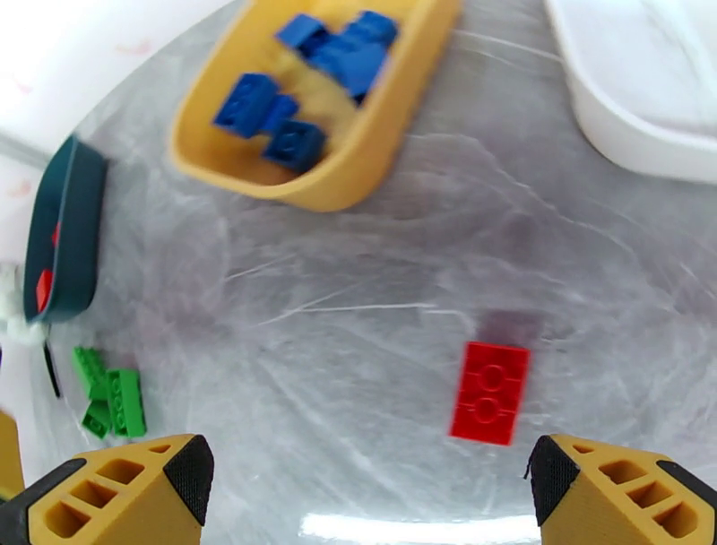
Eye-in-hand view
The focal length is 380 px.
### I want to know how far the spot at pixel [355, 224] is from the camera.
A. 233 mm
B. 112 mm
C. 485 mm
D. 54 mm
A

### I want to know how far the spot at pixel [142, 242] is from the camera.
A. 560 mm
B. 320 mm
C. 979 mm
B

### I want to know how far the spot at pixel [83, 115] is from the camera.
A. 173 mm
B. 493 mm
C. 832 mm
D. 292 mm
B

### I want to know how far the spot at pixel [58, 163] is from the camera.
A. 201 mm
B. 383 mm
B

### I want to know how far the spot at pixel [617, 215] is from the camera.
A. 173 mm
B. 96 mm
A

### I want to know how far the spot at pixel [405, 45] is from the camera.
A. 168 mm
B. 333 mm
A

